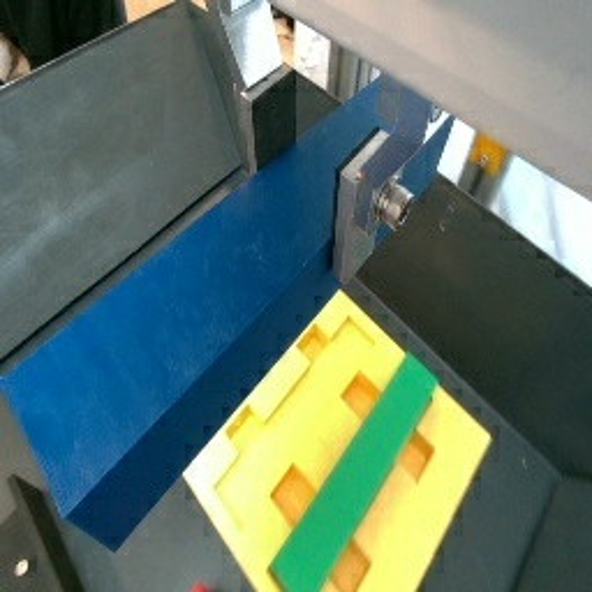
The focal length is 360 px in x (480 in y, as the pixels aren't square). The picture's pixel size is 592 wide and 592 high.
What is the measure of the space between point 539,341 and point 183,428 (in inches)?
14.91

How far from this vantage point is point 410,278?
1.478ft

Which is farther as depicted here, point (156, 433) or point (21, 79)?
point (21, 79)

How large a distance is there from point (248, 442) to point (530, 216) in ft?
1.18

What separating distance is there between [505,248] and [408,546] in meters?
0.23

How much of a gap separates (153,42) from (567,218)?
565mm

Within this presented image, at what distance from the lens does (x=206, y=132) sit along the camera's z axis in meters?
0.57

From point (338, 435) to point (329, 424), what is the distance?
0.041 feet

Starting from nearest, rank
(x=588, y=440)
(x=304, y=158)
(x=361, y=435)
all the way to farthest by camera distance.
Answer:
(x=304, y=158) < (x=361, y=435) < (x=588, y=440)

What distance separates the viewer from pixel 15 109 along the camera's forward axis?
1.480 feet

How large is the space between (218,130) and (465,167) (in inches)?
14.47

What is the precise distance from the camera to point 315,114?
47.1 cm

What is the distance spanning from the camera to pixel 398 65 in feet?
0.24

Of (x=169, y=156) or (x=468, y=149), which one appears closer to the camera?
(x=468, y=149)

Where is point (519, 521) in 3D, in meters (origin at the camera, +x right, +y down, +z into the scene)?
(0.240, 0.177, 0.373)

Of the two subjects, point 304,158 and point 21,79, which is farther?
point 21,79

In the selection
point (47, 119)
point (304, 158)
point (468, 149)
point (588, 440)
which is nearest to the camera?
point (304, 158)

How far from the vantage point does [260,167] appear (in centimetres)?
15.0

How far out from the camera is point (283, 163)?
0.496ft

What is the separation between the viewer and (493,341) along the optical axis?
0.40 metres

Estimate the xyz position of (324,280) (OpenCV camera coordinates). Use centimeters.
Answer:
(1.4, -0.4, 13.9)

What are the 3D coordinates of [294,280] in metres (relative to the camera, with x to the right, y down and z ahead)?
(0.002, -0.004, 0.121)

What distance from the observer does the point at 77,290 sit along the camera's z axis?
48.0 cm
